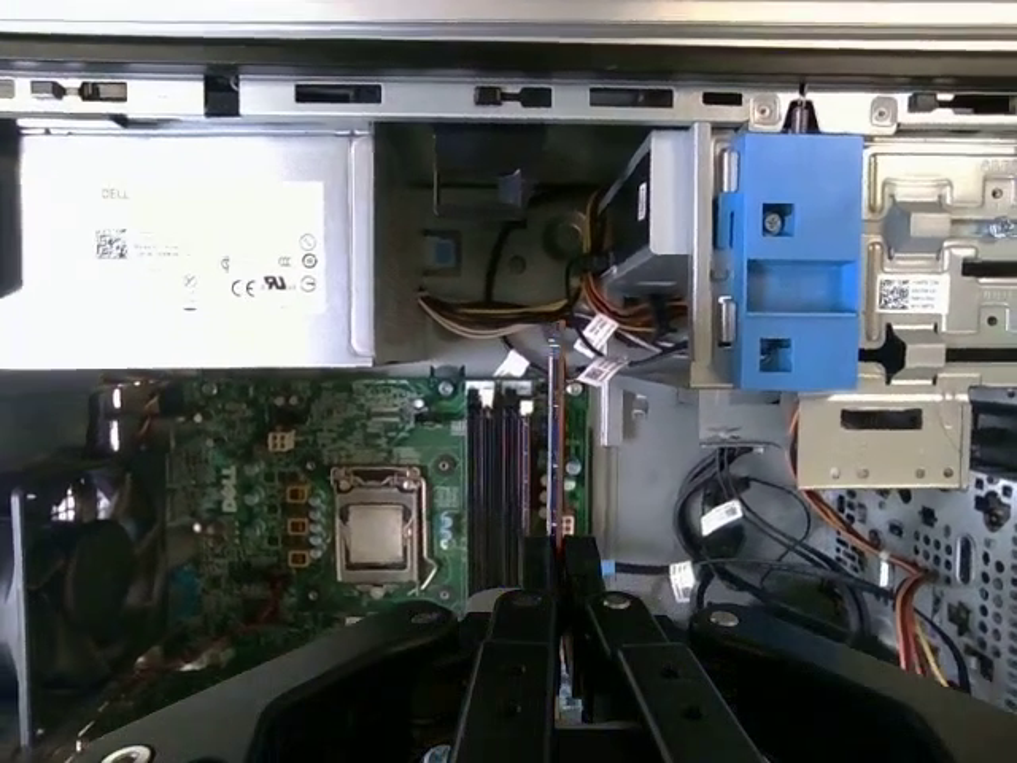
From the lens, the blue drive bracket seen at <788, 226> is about 20.2 cm away.
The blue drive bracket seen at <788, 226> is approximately 4.2 cm in width.
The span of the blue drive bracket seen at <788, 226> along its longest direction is 8.1 cm.
